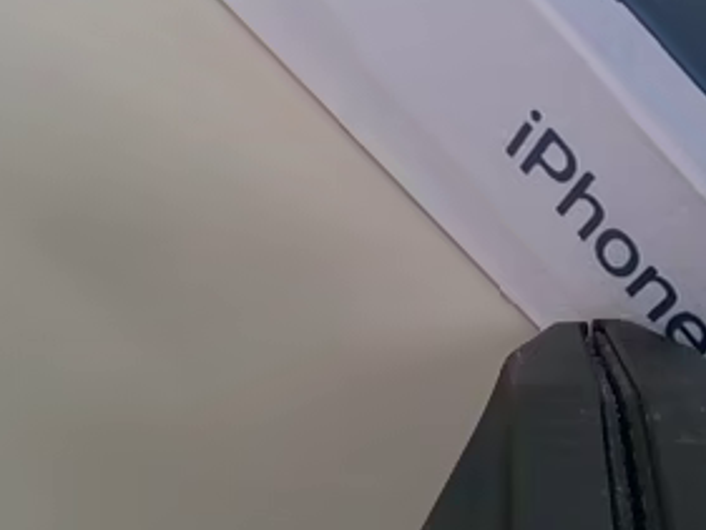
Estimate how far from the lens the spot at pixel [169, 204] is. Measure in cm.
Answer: About 11.1cm.
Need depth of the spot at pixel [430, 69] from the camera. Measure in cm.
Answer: Roughly 10.0cm.
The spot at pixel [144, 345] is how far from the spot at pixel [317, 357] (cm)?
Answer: It comes to 1.7cm.
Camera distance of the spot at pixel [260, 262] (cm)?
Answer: About 10.9cm from the camera.
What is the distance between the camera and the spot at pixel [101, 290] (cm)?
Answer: 10.4cm or so.
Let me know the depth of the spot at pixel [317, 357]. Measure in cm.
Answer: Around 10.4cm.
